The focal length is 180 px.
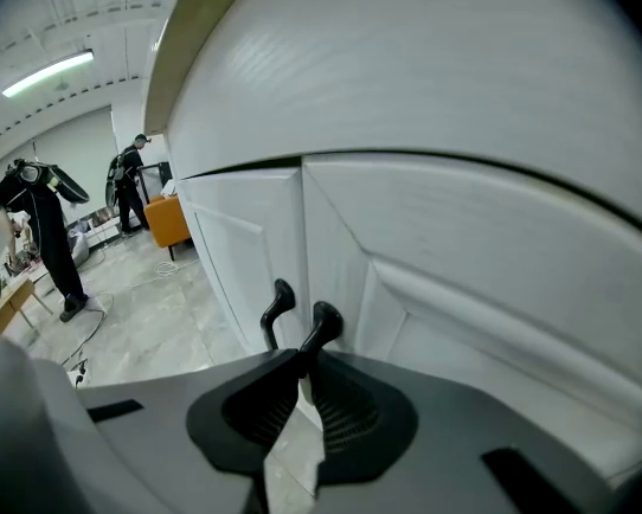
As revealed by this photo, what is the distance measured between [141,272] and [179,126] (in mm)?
1819

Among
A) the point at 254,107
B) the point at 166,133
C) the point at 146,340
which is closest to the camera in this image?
the point at 254,107

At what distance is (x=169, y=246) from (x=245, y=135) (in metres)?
1.796

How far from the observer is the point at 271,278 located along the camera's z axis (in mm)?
129

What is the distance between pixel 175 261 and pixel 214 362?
4.049ft

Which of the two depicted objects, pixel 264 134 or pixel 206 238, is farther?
pixel 206 238

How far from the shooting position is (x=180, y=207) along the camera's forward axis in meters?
1.246

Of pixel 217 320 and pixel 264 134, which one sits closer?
pixel 264 134

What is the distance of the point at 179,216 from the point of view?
126.1cm

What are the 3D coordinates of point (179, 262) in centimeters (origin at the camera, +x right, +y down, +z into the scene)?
(-126.4, 3.6, 131.2)

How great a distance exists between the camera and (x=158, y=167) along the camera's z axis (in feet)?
6.674

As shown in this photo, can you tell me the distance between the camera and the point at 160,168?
2.058 metres

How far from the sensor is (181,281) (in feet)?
3.529

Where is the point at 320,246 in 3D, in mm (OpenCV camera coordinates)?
(0, -4, 73)

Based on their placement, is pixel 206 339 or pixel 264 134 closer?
pixel 264 134

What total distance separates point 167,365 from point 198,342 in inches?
6.98

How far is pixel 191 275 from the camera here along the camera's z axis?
1142 millimetres

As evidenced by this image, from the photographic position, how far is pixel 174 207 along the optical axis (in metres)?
1.210

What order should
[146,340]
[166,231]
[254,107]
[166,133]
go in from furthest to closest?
[166,231] → [146,340] → [166,133] → [254,107]

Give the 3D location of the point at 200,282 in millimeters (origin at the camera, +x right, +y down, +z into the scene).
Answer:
(-835, 173, 1070)

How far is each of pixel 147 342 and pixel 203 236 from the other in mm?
917

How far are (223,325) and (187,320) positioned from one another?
233 millimetres

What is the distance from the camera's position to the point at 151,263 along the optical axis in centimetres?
131.0
